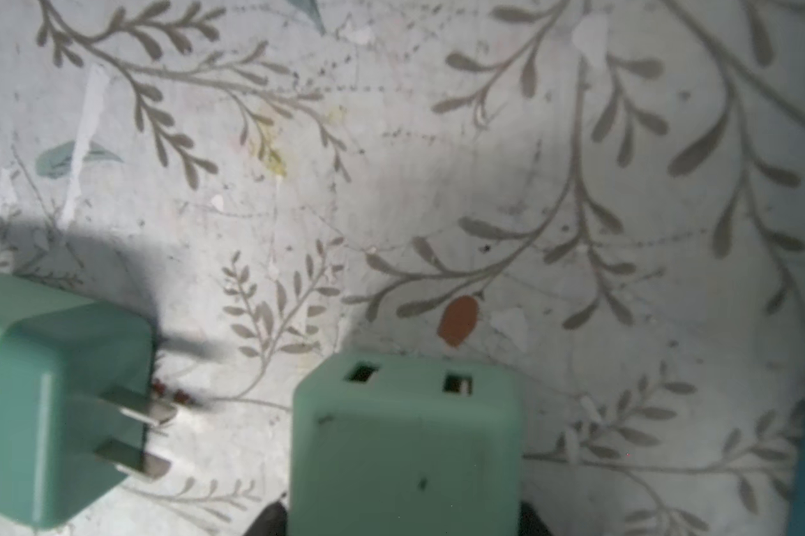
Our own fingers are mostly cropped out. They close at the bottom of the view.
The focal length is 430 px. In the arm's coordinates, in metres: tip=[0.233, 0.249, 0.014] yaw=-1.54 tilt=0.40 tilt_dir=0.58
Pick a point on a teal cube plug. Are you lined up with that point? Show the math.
Teal cube plug: at (18, 410)
Spot straight below the gripper: (393, 527)
Gap right in the image: about -0.069 m
Gap up in the image: about 0.028 m
Image right, in the arm's axes = (cos(yaw), sin(yaw)) = (cos(-1.54), sin(-1.54)) = (0.031, -1.000)
Image up, in the arm's axes = (-sin(yaw), cos(yaw)) = (1.000, 0.031)
Move = gap right * image right + gap up * image up = -0.069 * (0.031, -1.000) + 0.028 * (1.000, 0.031) = (0.026, 0.070) m
Target = tip + move = (0.233, 0.249) + (0.026, 0.070) = (0.259, 0.319) m
Distance to move = sqrt(0.026^2 + 0.070^2) = 0.075 m
Lined up (within 0.02 m)? 0.075 >= 0.02, so no
